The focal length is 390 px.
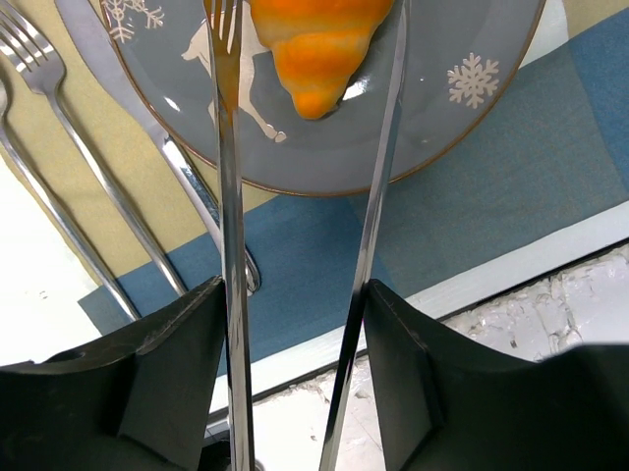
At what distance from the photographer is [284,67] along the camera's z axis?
18.2cm

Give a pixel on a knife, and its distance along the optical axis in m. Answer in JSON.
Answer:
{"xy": [167, 147], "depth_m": 0.227}

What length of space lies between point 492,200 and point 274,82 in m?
0.141

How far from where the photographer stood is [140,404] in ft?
0.245

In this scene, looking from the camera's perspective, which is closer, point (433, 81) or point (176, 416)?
point (176, 416)

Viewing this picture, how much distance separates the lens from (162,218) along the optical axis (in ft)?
0.796

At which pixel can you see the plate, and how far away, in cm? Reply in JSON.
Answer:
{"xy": [442, 118], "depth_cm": 20.0}

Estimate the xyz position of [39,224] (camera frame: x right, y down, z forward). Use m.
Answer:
(-0.179, -0.011, 0.251)

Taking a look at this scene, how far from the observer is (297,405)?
282 millimetres

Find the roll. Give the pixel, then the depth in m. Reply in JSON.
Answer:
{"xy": [319, 49], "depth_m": 0.170}

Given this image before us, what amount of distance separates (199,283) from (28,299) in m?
0.130

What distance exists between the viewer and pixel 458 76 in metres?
0.195

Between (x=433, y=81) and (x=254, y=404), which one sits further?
(x=254, y=404)

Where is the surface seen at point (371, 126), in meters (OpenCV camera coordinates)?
(0.033, -0.062, 0.207)

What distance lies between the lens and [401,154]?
0.206 m

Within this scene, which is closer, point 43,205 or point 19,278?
point 43,205

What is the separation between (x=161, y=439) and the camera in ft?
0.280

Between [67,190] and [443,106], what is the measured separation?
0.757ft

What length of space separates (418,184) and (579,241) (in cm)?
10.5

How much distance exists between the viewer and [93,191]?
0.241 m

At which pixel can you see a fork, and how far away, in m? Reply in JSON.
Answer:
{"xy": [94, 164], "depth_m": 0.231}
